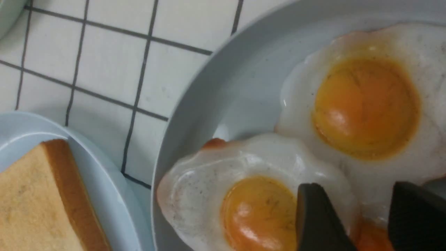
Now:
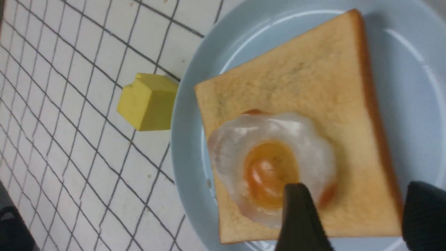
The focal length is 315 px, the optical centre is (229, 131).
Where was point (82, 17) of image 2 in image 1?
out of view
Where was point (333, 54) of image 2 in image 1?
[42, 178]
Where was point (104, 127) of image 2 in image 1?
out of view
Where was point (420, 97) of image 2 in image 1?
[119, 202]
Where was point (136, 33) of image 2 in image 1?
out of view
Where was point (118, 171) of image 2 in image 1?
out of view
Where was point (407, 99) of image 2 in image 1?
[112, 204]
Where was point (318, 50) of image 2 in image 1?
[31, 174]
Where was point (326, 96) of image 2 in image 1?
[45, 214]
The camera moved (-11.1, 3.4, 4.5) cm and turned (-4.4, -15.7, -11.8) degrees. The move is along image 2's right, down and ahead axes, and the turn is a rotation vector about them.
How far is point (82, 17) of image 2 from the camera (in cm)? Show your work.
Match in image 1: out of view, so can't triangulate
Estimated depth ≈ 35.7 cm
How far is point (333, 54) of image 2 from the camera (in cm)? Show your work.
Match in image 1: (42, 178)
Lens distortion: small
With the camera's turn undone = (42, 178) rotated by (4.4, 15.7, 11.8) degrees = (142, 123)
Disparity in x = 142 − 333 = -191 px
Pixels from centre = 142 − 229 = -87 px
Depth = (focal length × move right − pixels from centre × move ahead) / disparity = (315 × (-11.1) − (-87) × 4.5) / (-191) = (-3496.5 − (-391.5)) / (-191) = -3105 / (-191) = 16.3 cm
